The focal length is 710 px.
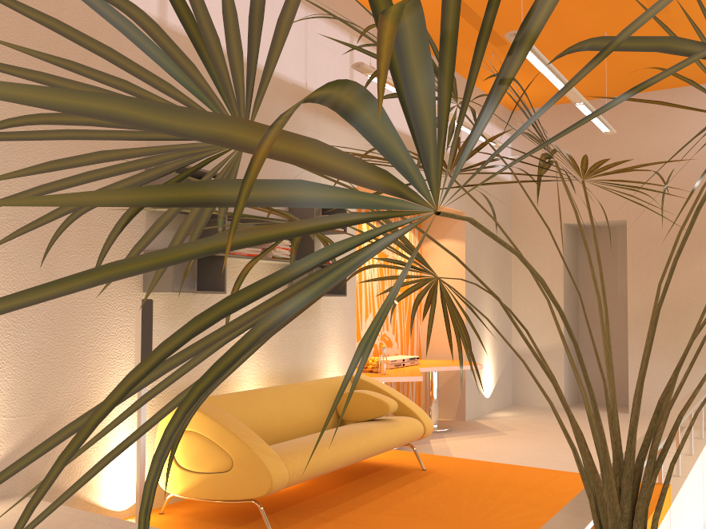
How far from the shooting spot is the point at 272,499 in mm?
4649

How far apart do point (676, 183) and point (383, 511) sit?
269 inches

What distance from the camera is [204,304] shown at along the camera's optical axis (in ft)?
15.9

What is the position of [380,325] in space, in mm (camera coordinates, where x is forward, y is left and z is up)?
(914, -36, -79)

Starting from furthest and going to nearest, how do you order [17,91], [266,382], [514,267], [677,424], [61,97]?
[514,267], [266,382], [677,424], [61,97], [17,91]

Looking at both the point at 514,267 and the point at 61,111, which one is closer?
the point at 61,111

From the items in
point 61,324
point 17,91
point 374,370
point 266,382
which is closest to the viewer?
point 17,91

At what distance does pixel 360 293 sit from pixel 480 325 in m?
2.18

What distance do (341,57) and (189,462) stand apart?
3926 millimetres

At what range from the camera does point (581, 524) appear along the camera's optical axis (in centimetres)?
320

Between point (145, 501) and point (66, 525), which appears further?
point (66, 525)

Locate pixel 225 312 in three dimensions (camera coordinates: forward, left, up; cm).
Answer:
(63, 11, -4)

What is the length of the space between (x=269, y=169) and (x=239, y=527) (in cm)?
268

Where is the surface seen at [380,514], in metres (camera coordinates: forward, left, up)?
(4.35, -0.17, -1.54)

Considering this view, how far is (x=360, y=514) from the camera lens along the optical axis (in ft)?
14.3

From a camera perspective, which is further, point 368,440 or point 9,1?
point 368,440

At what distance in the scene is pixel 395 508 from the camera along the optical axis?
4.47 meters

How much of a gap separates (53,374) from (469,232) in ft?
20.1

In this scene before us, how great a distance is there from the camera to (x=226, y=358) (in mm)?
648

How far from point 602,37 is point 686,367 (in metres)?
9.36

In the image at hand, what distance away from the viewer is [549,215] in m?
10.1

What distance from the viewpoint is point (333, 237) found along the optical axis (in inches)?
247

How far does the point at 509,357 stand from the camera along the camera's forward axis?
33.5 feet
